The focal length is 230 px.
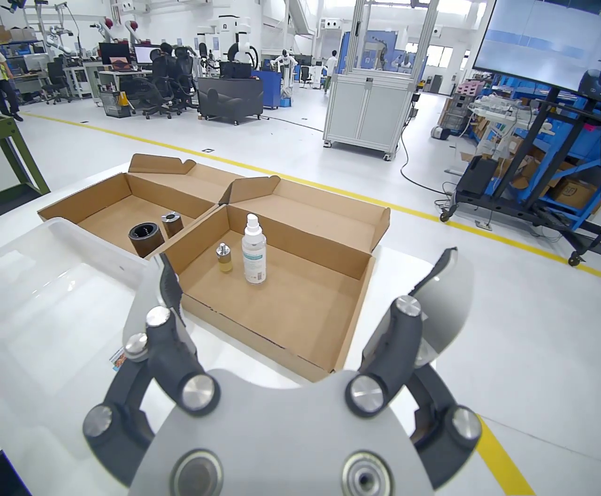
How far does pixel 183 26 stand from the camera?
4.46 m

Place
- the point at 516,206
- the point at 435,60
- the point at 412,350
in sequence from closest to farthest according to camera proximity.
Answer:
the point at 412,350, the point at 516,206, the point at 435,60

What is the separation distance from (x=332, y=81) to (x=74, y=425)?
9.264 ft

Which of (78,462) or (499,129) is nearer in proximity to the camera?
(78,462)

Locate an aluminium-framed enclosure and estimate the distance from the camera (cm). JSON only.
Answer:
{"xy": [370, 107], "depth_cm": 225.5}

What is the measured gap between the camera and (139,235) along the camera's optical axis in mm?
412

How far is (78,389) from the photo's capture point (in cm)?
27.1

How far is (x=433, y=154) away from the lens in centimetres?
280.0

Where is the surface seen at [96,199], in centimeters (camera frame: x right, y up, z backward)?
(-47.6, 9.2, -53.5)

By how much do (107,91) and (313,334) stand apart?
470.3 centimetres

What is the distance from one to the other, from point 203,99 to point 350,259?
3.69 metres

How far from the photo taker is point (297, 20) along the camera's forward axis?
3217 mm

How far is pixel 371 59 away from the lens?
92.01 inches

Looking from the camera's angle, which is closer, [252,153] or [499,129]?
[499,129]

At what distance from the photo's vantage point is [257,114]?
3467 mm

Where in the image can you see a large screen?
(540, 42)

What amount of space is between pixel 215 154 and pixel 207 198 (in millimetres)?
2163

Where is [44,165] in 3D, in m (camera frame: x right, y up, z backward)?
(-2.365, 0.691, -2.005)

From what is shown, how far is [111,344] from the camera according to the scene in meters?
0.32
